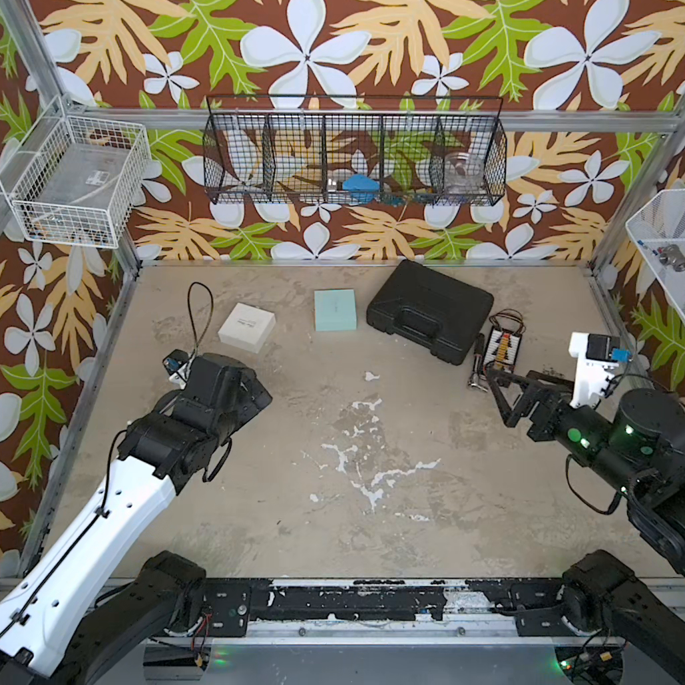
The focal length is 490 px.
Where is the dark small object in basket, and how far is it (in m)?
(671, 255), 0.875 m
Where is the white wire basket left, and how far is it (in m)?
(78, 182), 0.867 m
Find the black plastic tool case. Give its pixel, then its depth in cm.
(445, 314), 106.4 cm
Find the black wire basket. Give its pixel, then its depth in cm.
(326, 149), 99.0 cm
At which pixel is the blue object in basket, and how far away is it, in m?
(361, 188), 0.956 m
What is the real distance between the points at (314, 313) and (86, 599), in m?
0.718
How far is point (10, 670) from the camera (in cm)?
37.7
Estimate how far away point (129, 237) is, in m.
1.211
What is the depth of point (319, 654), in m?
0.726
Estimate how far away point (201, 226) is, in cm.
119.1
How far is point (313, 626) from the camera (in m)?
0.747
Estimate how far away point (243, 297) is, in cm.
116.5
